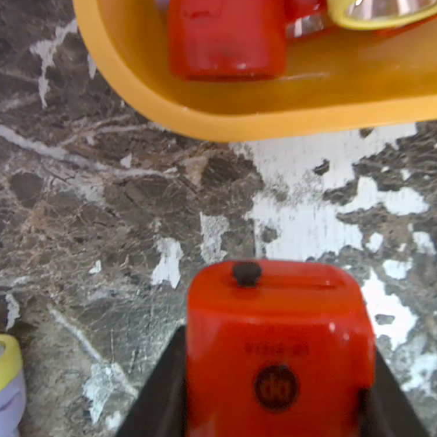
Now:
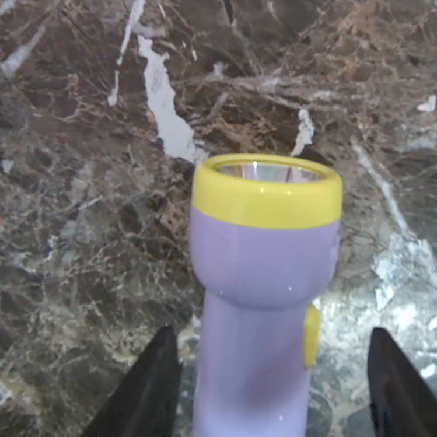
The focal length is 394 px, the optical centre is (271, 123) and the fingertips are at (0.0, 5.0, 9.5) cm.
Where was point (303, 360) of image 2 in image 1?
out of view
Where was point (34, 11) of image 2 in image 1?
out of view
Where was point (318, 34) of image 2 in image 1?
[7, 238]
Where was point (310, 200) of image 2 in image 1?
out of view
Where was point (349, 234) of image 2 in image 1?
[61, 374]
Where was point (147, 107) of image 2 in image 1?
out of view
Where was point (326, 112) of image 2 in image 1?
[25, 291]
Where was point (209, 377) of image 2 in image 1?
out of view
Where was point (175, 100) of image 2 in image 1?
out of view
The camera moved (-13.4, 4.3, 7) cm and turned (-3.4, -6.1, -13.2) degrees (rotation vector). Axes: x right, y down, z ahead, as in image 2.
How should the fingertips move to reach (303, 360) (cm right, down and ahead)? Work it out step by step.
Same point in image 1: out of view, so can't triangulate
Depth ≈ 11.0 cm
Right of the camera ≈ 0.9 cm
Down from the camera ≈ 6.2 cm
Offset = (right, down, depth) - fingertips = (0.9, 6.2, 11.0) - (0.0, 5.0, 9.5) = (0.9, 1.2, 1.5) cm
Would closing now pinch that exact spot? maybe
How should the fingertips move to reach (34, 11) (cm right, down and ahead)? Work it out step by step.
Same point in image 1: out of view, so can't triangulate
Depth ≈ 14.8 cm
Right of the camera ≈ -8.9 cm
Down from the camera ≈ -4.0 cm
Offset = (right, down, depth) - fingertips = (-8.9, -4.0, 14.8) - (0.0, 5.0, 9.5) = (-8.9, -9.0, 5.3) cm
Would closing now pinch that exact spot? no
